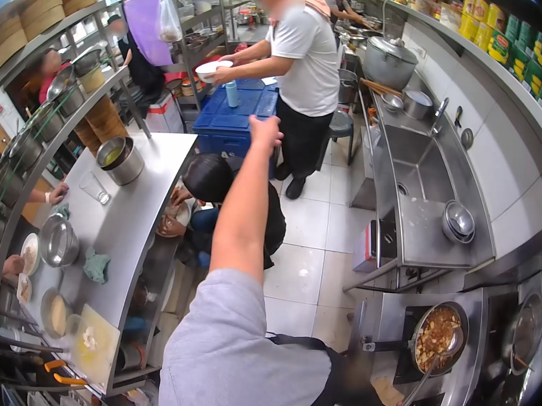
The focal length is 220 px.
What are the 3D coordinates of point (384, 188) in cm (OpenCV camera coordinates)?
(56.2, -7.0, 97.2)

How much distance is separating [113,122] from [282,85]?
2.870 feet

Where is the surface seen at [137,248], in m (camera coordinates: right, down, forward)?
(-0.485, 0.170, 0.678)

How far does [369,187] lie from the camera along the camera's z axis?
53.30 inches

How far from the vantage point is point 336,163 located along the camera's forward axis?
81.79 inches

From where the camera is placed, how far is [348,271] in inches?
58.61

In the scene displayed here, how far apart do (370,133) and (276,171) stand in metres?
0.848

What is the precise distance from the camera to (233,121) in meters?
1.517

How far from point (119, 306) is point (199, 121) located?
1.328 metres

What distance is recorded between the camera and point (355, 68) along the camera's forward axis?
1779 mm

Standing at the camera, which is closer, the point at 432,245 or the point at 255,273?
the point at 255,273

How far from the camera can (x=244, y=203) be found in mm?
377

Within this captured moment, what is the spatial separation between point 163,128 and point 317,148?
1.265 meters

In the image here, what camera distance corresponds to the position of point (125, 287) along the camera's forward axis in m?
0.597

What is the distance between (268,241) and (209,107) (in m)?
1.183

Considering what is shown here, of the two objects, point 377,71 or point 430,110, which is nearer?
point 430,110

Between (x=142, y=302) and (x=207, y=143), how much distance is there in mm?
1242

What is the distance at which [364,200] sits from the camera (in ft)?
4.825

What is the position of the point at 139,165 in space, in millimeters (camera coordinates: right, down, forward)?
(-582, -164, 830)

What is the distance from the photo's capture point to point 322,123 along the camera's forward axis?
1.158 m

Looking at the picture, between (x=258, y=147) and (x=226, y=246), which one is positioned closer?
(x=226, y=246)

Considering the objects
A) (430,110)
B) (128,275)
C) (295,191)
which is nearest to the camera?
(128,275)

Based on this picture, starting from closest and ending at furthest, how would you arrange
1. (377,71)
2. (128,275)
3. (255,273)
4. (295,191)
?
(255,273) → (128,275) → (377,71) → (295,191)
